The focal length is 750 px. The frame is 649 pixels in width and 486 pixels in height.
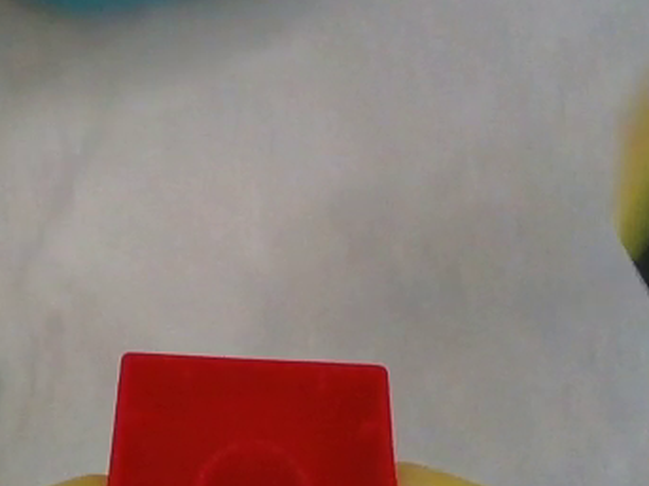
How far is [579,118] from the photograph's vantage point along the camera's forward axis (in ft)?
0.996

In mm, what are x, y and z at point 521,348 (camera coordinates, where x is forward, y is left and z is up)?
(287, -73, -39)

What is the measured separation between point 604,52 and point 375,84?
10.2 cm

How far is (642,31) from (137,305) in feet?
0.763

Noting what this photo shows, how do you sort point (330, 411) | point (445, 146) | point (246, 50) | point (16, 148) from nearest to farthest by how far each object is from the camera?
point (330, 411), point (16, 148), point (246, 50), point (445, 146)

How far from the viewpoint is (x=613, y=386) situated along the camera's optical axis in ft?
0.981

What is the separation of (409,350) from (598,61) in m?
0.142

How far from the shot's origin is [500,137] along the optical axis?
291 millimetres

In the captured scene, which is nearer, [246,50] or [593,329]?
[246,50]

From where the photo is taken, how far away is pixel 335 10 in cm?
27.2

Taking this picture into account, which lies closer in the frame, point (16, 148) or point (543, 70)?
point (16, 148)

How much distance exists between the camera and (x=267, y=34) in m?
0.263

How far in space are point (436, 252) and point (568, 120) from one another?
0.079 m

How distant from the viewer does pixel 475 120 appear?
0.288 m

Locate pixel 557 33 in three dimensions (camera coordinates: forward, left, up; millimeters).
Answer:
(304, -91, 83)

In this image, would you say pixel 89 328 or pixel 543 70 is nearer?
pixel 89 328

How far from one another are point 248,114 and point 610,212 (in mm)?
149

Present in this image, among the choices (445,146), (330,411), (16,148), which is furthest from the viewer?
(445,146)

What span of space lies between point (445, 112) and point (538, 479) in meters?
0.140

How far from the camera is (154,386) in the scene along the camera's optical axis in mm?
72

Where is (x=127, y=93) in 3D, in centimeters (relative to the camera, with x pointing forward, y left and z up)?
(24.5, 6.6, 5.1)

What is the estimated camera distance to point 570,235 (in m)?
0.298

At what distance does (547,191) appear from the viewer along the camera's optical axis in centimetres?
29.6
